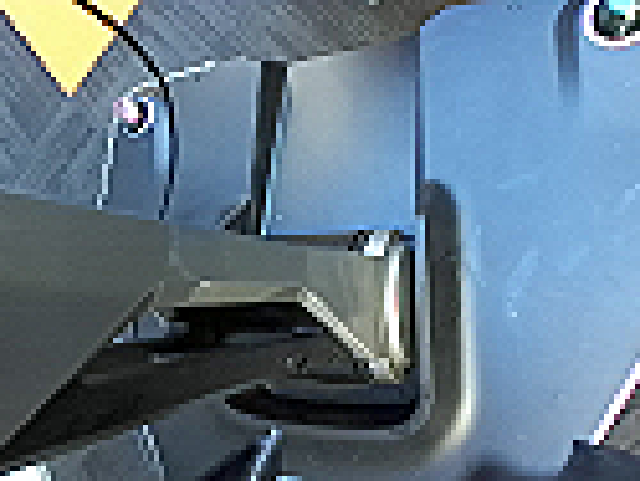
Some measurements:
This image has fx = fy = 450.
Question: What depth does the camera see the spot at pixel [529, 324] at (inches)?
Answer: 14.5 inches

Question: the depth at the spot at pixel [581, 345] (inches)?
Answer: 13.7 inches

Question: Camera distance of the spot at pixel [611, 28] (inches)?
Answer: 14.5 inches

